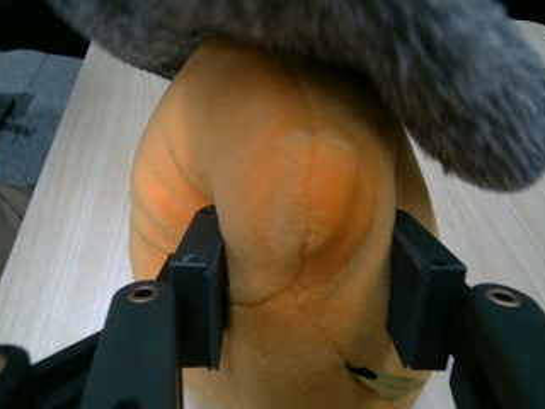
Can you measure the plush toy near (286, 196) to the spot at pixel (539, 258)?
~236 mm.
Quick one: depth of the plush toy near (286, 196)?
~71 mm.
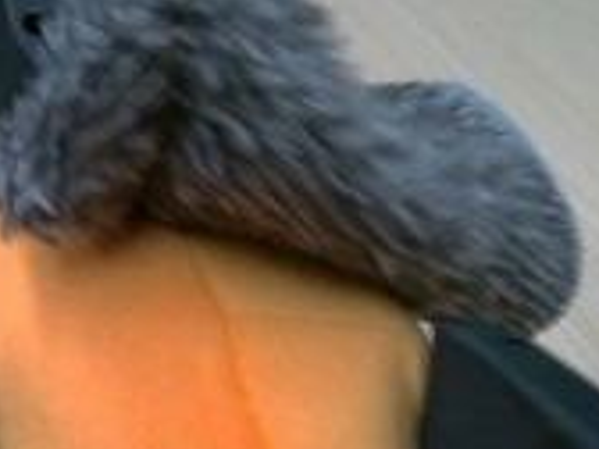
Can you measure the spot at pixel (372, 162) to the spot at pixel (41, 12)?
~45 mm.
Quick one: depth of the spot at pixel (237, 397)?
~95 mm.
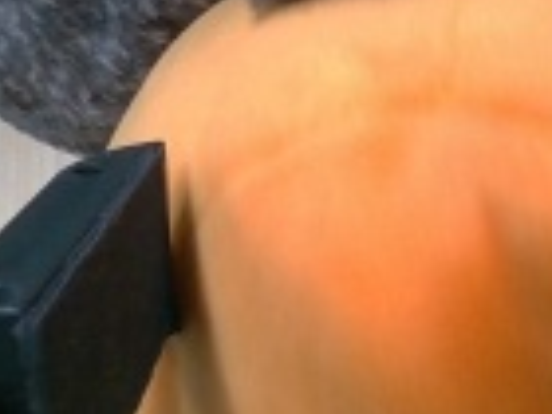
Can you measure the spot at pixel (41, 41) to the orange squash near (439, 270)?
~99 mm.
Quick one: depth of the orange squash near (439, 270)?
~78 mm.
